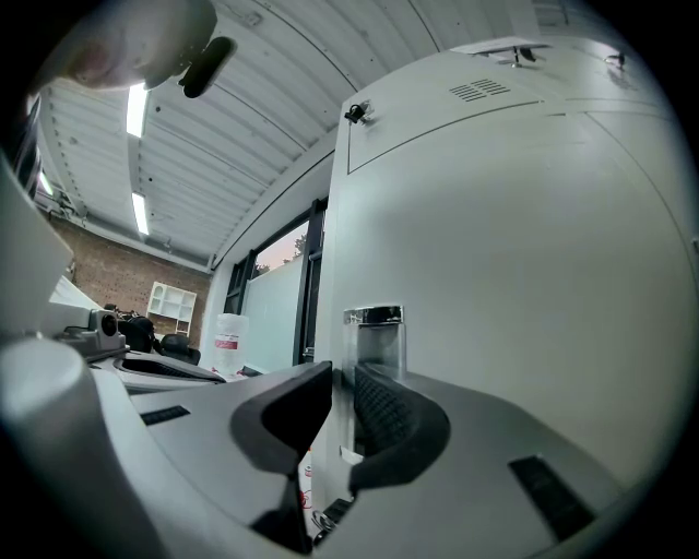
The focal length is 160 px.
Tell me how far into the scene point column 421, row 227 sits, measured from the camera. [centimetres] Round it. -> 12 centimetres.
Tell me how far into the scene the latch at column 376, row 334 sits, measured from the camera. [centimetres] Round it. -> 11 centimetres.
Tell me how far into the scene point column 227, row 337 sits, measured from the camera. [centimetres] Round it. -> 100 centimetres.
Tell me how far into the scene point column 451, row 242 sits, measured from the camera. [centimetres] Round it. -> 10 centimetres.
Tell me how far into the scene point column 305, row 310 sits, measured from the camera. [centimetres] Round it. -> 123 centimetres.
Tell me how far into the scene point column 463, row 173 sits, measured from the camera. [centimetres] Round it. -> 11 centimetres.
